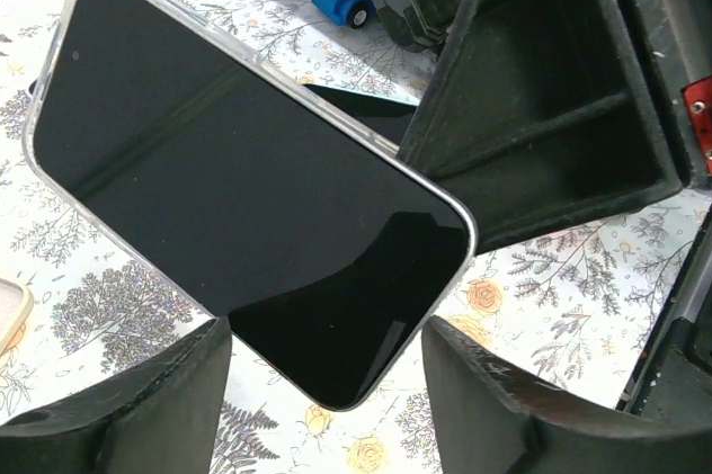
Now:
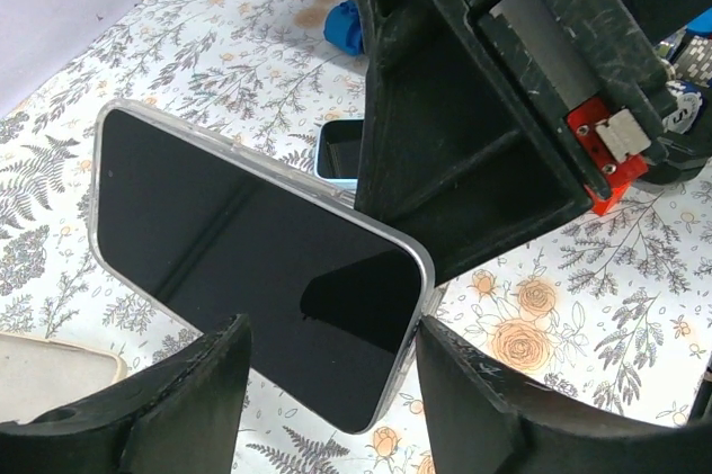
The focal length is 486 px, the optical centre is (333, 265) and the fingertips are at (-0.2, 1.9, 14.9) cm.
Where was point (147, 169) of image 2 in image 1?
[130, 59]
